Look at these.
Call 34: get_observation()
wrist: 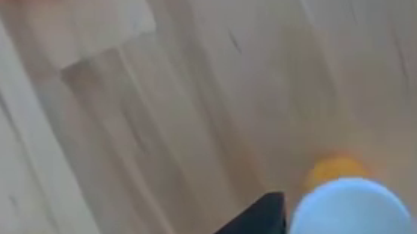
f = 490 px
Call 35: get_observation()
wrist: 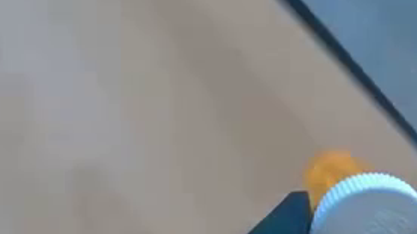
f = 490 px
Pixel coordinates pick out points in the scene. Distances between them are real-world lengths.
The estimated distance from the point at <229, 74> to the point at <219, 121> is 2.4 centimeters.
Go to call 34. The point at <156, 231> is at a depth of 16.4 centimeters.
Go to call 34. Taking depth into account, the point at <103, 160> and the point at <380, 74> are 9.2 centimeters apart.
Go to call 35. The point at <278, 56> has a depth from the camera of 24.1 centimeters.
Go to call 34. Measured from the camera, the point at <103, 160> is 16.7 centimeters away.
